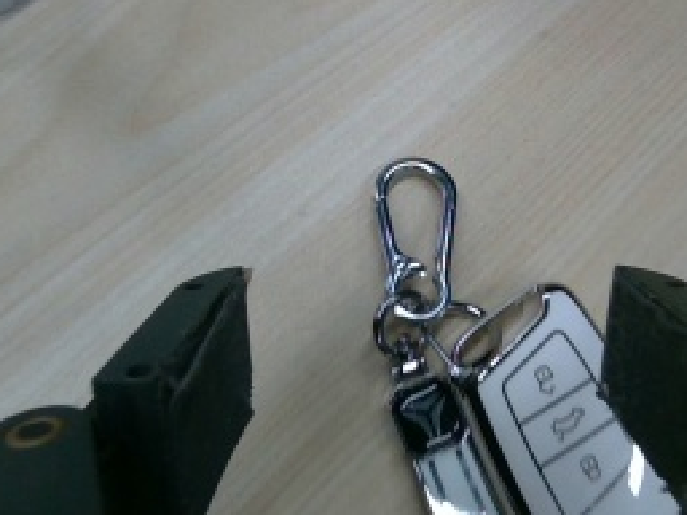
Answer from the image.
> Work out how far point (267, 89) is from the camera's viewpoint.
6.4 inches
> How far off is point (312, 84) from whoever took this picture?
6.4 inches
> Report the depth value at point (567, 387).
5.0 inches
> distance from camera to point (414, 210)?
6.1 inches
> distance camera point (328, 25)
6.6 inches
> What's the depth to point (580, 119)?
6.5 inches
